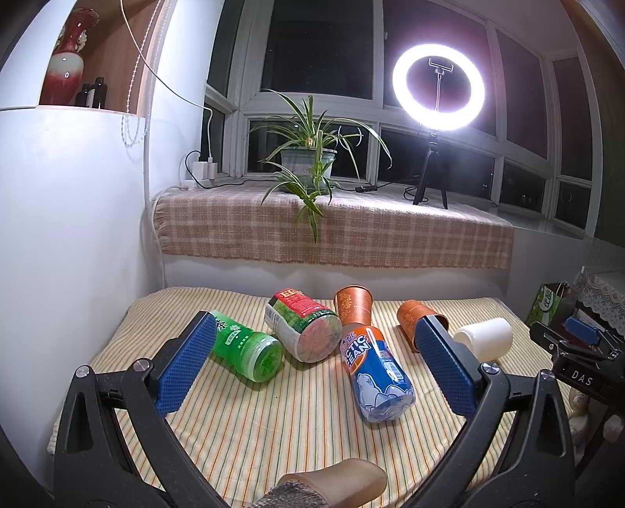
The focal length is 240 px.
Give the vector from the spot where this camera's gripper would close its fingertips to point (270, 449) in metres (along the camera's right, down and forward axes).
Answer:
(-0.043, 0.175, 0.050)

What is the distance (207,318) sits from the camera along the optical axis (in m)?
0.097

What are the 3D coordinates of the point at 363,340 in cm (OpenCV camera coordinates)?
(6.4, 11.8, 28.3)

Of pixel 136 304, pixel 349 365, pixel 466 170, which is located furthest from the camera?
pixel 466 170

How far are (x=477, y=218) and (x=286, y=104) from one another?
3.258ft

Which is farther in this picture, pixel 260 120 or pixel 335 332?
pixel 260 120

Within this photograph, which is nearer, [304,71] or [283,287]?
[283,287]

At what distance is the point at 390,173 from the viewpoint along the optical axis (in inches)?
46.76

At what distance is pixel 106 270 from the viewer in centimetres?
32.8

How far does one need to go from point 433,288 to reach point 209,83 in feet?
3.930

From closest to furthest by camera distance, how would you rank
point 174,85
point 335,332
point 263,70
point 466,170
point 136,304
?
point 335,332
point 136,304
point 174,85
point 263,70
point 466,170

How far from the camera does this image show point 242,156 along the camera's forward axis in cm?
111.3

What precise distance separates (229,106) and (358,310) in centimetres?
103.1

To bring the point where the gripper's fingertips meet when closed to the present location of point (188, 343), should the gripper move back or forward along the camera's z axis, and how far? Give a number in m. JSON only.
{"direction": "back", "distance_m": 0.051}

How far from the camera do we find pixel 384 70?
970 mm

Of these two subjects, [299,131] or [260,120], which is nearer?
[299,131]

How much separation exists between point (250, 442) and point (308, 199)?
364mm

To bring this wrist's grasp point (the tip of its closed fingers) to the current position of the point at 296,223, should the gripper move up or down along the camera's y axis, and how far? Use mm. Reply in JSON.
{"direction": "up", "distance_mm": 82}

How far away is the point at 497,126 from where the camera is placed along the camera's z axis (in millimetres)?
1055

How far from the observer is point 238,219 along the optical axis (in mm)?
469

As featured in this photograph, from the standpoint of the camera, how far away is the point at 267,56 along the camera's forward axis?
950mm

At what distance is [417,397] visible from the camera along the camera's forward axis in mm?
250

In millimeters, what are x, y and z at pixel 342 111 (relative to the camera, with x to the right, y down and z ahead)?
(146, -675, 1051)

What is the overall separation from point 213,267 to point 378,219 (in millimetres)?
374

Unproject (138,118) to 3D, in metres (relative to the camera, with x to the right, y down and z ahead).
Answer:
(-0.376, -0.279, 0.360)

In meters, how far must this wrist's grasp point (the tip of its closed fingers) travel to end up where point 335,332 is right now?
0.203

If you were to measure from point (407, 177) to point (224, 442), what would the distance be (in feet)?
4.333
